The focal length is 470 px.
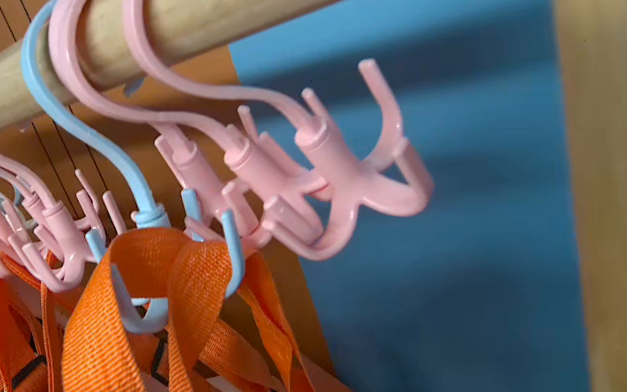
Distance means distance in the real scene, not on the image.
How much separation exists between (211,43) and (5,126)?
4.90 inches

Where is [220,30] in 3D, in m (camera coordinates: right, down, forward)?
(-0.023, -0.037, 0.114)

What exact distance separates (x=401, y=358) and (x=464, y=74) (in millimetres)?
245

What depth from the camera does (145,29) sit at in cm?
11.9

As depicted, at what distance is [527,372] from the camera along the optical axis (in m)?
0.432

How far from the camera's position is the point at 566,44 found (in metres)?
0.083

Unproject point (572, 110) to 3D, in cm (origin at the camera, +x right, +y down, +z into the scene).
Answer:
(3.7, -1.2, 8.5)

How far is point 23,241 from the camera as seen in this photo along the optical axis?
26.1 cm

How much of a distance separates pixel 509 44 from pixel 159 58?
259 mm

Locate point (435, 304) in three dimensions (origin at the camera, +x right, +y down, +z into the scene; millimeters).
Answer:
(95, 85, 427)

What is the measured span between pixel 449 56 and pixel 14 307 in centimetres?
33.5

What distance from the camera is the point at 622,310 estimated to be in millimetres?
95

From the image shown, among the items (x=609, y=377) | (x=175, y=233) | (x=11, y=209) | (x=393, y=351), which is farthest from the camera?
(x=393, y=351)

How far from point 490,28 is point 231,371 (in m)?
0.265

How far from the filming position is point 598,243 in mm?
92

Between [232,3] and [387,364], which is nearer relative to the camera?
[232,3]

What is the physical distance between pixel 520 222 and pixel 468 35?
0.128m

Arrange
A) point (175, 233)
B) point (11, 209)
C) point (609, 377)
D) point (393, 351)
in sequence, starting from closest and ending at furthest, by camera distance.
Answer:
point (609, 377), point (175, 233), point (11, 209), point (393, 351)

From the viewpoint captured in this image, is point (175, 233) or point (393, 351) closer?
point (175, 233)

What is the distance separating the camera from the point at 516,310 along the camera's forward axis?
1.342ft

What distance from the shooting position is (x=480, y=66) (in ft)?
1.111

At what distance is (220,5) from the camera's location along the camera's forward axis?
109mm
